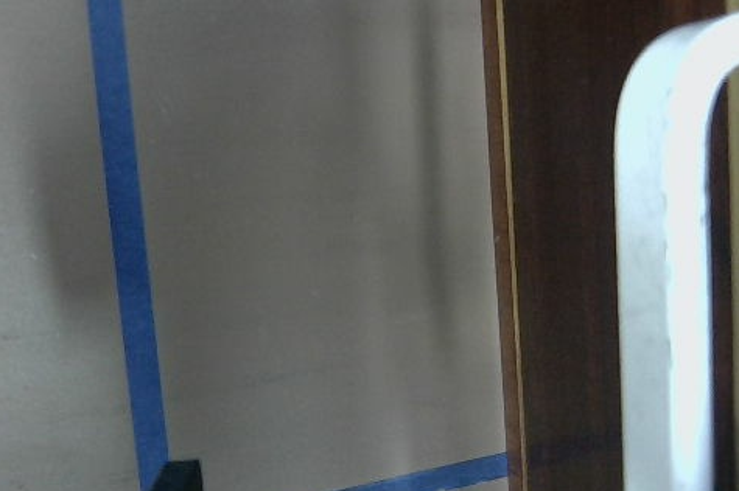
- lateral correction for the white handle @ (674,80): right
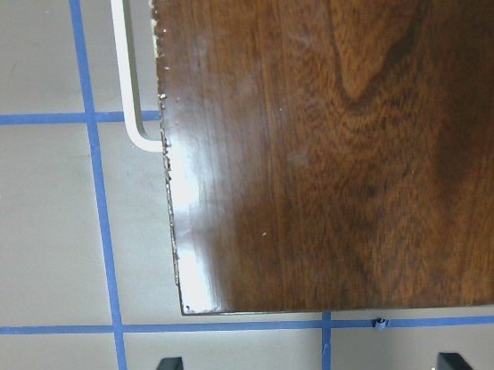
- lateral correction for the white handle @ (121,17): left
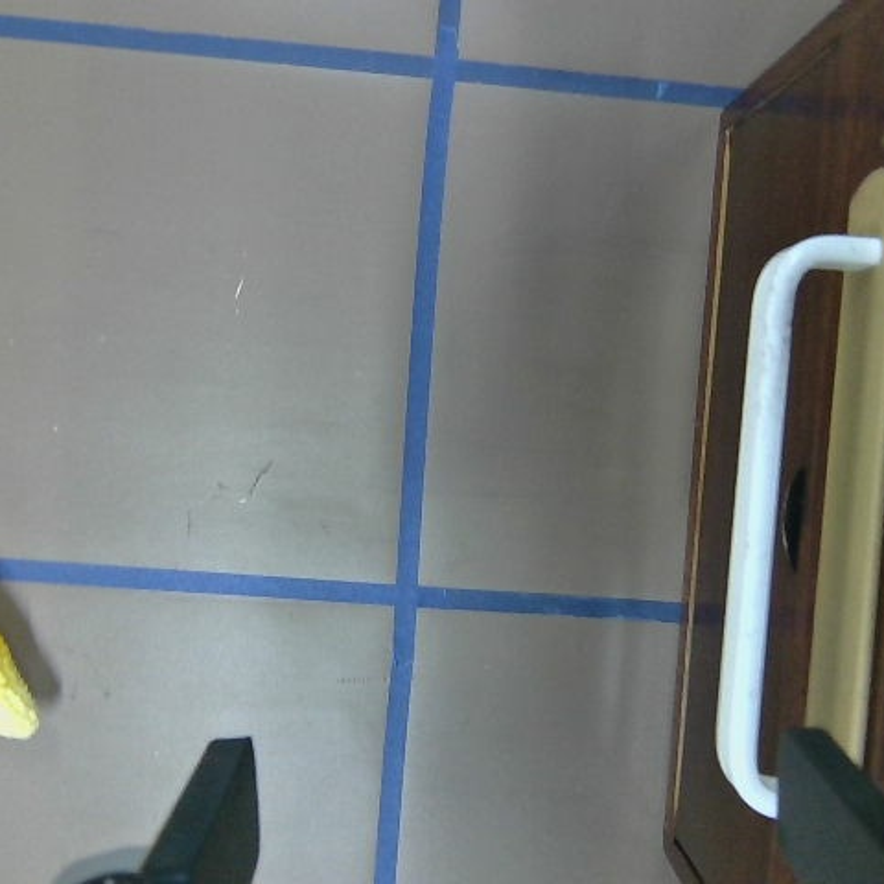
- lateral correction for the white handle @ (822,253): right
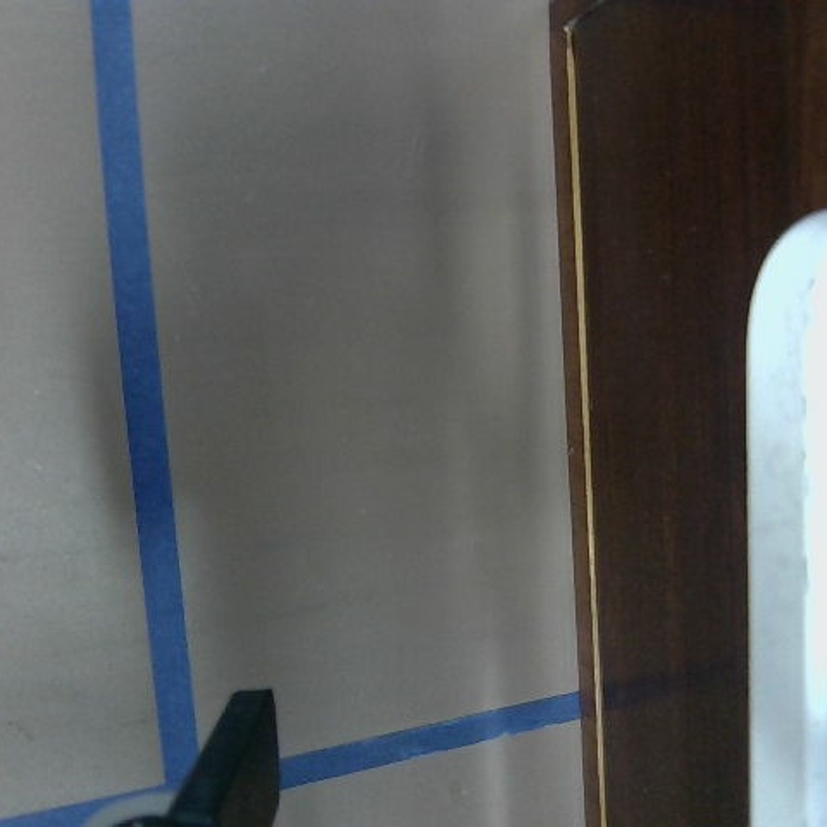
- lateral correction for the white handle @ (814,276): right
